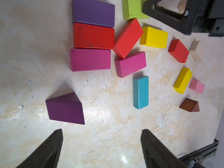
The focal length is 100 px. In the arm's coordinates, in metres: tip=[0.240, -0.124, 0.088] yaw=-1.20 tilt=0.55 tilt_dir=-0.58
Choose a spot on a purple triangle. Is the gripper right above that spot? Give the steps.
Purple triangle: at (65, 108)
Where the gripper would land: (86, 115)
Offset right in the picture ≈ -0.022 m
Offset up in the picture ≈ 0.006 m
Picture right, in the arm's axes = (cos(yaw), sin(yaw)) = (cos(-1.20), sin(-1.20)) = (0.362, -0.932)
Picture up, in the arm's axes = (-sin(yaw), cos(yaw)) = (0.932, 0.362)
Move = offset right * picture right + offset up * picture up = -0.022 * (0.362, -0.932) + 0.006 * (0.932, 0.362) = (-0.002, 0.023) m
New position = tip + move = (0.240, -0.124) + (-0.002, 0.023) = (0.238, -0.101) m
Distance to move = sqrt((-0.002)^2 + 0.023^2) = 0.023 m
Lined up (within 0.02 m)? 0.023 >= 0.02, so no
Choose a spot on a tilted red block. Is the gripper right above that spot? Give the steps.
Tilted red block: at (128, 37)
Where the gripper would land: (86, 115)
Offset right in the picture ≈ 0.083 m
Offset up in the picture ≈ 0.100 m
Picture right, in the arm's axes = (cos(yaw), sin(yaw)) = (cos(-1.20), sin(-1.20)) = (0.362, -0.932)
Picture up, in the arm's axes = (-sin(yaw), cos(yaw)) = (0.932, 0.362)
Move = offset right * picture right + offset up * picture up = 0.083 * (0.362, -0.932) + 0.100 * (0.932, 0.362) = (0.123, -0.041) m
New position = tip + move = (0.240, -0.124) + (0.123, -0.041) = (0.363, -0.165) m
Distance to move = sqrt(0.123^2 + (-0.041)^2) = 0.130 m
Lined up (within 0.02 m)? 0.130 >= 0.02, so no
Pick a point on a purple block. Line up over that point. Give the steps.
Purple block: at (93, 10)
Where the gripper would land: (86, 115)
Offset right in the picture ≈ 0.022 m
Offset up in the picture ≈ 0.128 m
Picture right, in the arm's axes = (cos(yaw), sin(yaw)) = (cos(-1.20), sin(-1.20)) = (0.362, -0.932)
Picture up, in the arm's axes = (-sin(yaw), cos(yaw)) = (0.932, 0.362)
Move = offset right * picture right + offset up * picture up = 0.022 * (0.362, -0.932) + 0.128 * (0.932, 0.362) = (0.127, 0.026) m
New position = tip + move = (0.240, -0.124) + (0.127, 0.026) = (0.367, -0.098) m
Distance to move = sqrt(0.127^2 + 0.026^2) = 0.130 m
Lined up to begin with (within 0.02 m)? 0.130 >= 0.02, so no
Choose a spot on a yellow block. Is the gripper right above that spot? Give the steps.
Yellow block: at (153, 37)
Where the gripper would land: (86, 115)
Offset right in the picture ≈ 0.146 m
Offset up in the picture ≈ 0.105 m
Picture right, in the arm's axes = (cos(yaw), sin(yaw)) = (cos(-1.20), sin(-1.20)) = (0.362, -0.932)
Picture up, in the arm's axes = (-sin(yaw), cos(yaw)) = (0.932, 0.362)
Move = offset right * picture right + offset up * picture up = 0.146 * (0.362, -0.932) + 0.105 * (0.932, 0.362) = (0.151, -0.098) m
New position = tip + move = (0.240, -0.124) + (0.151, -0.098) = (0.391, -0.222) m
Distance to move = sqrt(0.151^2 + (-0.098)^2) = 0.180 m
Lined up (within 0.02 m)? 0.180 >= 0.02, so no
